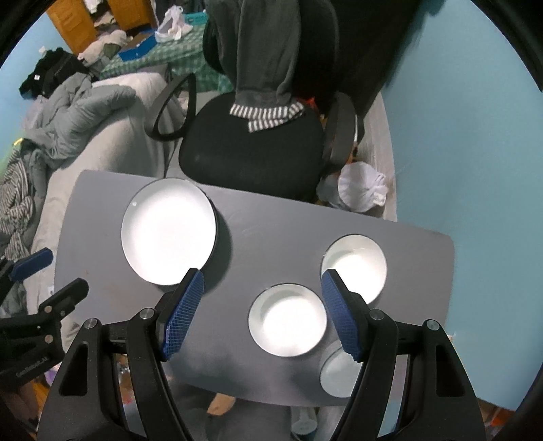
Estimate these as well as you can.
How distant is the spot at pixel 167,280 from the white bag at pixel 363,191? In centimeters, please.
69.7 centimeters

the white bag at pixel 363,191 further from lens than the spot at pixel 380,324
yes

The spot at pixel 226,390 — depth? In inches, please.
11.1 inches

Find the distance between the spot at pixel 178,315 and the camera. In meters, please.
0.078 meters

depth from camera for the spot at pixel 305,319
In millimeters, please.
305 millimeters

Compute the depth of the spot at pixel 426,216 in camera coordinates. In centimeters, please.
45.8 centimeters

